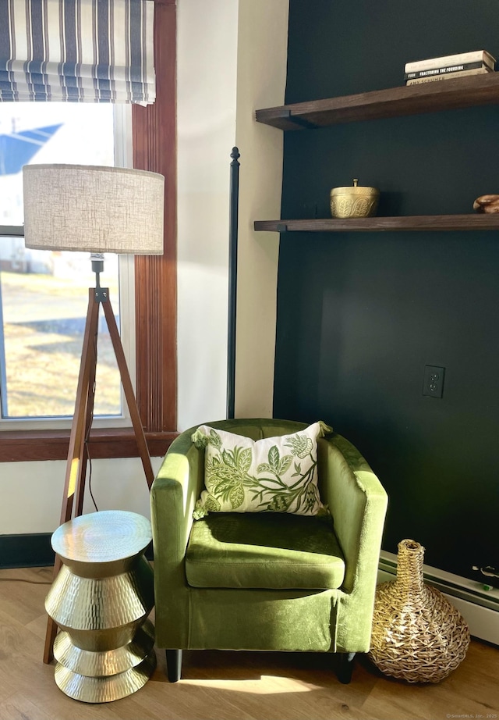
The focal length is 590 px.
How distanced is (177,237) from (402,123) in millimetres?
986

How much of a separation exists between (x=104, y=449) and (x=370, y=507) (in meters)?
1.24

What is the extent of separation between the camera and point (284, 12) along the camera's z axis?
2.38m

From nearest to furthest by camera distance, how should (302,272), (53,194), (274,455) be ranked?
(53,194)
(274,455)
(302,272)

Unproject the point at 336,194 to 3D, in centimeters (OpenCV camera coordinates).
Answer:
(31, -59, 213)

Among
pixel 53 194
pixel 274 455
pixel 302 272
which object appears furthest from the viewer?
pixel 302 272

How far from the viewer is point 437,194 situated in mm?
2111

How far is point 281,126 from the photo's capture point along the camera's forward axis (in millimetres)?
2363

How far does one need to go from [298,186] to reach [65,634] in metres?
1.89

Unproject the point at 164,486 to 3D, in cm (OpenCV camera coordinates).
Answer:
(-26, 38, 177)

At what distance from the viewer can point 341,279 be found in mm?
2402

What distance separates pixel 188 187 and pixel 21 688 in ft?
6.21

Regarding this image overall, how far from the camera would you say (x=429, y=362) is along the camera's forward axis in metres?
2.21

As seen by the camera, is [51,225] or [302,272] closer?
[51,225]

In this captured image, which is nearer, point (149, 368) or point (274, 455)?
point (274, 455)

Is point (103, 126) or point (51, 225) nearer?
point (51, 225)

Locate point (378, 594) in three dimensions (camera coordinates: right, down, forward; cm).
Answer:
(44, 80, 202)

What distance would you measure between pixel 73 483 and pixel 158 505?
0.44 metres

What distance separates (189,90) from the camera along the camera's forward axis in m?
2.36

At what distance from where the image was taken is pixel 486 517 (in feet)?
7.04

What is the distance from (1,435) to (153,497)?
1046mm

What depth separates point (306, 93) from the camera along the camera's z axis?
2398 millimetres

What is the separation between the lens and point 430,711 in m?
1.83
